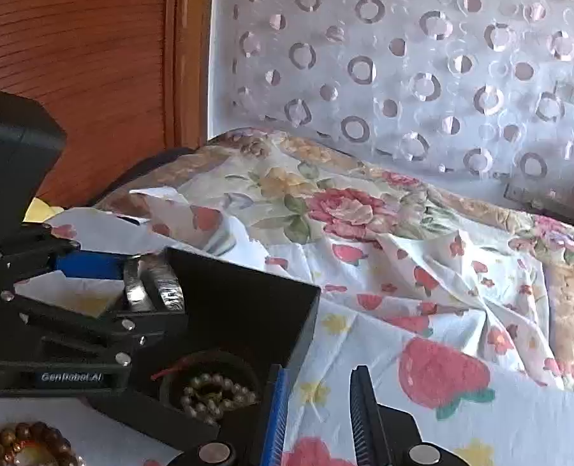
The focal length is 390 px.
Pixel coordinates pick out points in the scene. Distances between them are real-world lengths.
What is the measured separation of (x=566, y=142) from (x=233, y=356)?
6.284ft

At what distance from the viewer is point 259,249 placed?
0.775 meters

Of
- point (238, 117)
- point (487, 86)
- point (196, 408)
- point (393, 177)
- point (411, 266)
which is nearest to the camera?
point (196, 408)

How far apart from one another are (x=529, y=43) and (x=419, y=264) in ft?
4.614

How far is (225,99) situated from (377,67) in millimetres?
915

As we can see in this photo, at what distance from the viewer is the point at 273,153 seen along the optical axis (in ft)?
4.114

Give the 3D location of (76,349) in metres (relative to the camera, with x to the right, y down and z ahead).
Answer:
(-0.090, 0.046, 0.145)

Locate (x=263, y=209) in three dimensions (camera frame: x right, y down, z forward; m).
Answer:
(-0.062, -0.062, 1.026)

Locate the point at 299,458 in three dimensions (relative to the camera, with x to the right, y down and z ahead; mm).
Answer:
(6, 138, 215)

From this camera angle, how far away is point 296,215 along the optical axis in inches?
39.72

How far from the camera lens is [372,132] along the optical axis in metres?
1.971

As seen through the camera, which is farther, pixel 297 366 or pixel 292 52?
pixel 292 52

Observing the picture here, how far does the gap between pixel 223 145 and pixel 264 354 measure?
3.706ft

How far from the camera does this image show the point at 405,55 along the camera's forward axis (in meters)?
1.712

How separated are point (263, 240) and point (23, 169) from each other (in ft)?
2.676

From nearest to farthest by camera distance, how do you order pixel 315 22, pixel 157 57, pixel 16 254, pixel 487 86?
pixel 16 254 < pixel 157 57 < pixel 487 86 < pixel 315 22

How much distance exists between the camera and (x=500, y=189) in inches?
70.59

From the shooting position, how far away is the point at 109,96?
1009mm

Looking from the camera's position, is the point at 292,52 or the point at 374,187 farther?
the point at 292,52

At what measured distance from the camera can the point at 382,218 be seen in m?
1.044

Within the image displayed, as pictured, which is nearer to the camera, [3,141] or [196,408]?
[3,141]

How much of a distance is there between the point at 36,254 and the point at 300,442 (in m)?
0.198

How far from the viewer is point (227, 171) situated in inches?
45.16
